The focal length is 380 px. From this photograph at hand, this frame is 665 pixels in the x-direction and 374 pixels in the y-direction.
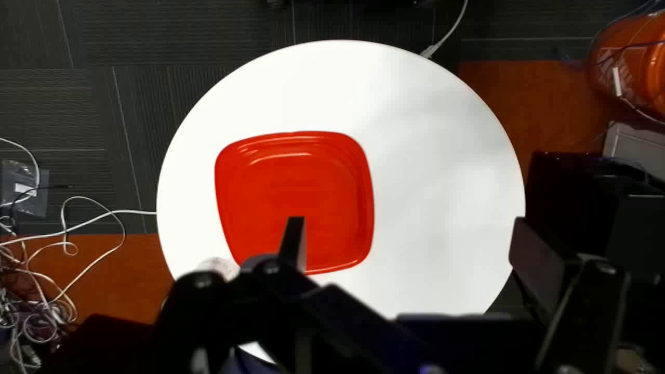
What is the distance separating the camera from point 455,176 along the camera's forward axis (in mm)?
641

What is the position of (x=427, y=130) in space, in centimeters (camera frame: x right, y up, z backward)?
(14.8, 9.3, -61.4)

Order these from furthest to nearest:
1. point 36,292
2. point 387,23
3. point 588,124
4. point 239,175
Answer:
point 36,292
point 588,124
point 387,23
point 239,175

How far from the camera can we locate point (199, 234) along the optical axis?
2.156ft

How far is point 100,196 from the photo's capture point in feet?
4.391

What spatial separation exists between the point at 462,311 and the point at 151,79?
44.53 inches

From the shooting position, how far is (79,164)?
1305mm

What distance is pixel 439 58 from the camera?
123.8cm

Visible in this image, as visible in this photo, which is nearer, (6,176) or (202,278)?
(202,278)

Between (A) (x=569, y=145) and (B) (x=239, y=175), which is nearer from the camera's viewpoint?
(B) (x=239, y=175)

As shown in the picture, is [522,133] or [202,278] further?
[522,133]

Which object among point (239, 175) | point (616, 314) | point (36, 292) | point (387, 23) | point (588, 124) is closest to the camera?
point (616, 314)

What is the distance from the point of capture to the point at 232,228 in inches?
25.09

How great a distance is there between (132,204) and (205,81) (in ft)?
1.691

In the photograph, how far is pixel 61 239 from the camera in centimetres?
138.9

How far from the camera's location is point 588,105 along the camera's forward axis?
1293 mm

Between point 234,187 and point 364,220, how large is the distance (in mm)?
216

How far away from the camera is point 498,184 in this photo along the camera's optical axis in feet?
2.103

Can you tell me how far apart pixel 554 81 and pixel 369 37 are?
2.077 ft

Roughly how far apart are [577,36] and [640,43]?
21.9 centimetres

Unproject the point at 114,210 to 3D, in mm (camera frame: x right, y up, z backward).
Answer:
(-786, -79, -1354)

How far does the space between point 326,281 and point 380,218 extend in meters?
0.155

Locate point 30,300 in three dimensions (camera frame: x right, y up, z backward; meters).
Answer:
(-1.178, -0.436, -1.473)
